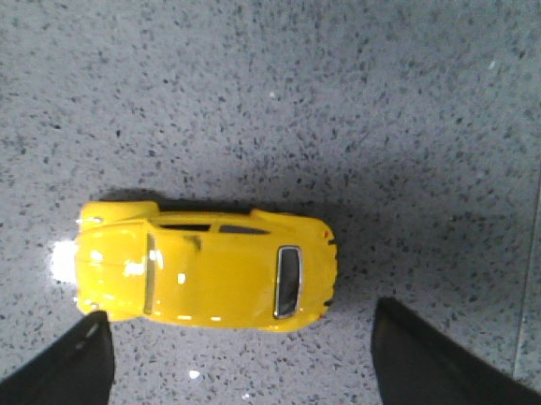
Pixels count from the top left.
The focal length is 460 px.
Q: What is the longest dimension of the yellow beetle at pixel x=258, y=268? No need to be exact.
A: Roughly 4 inches.
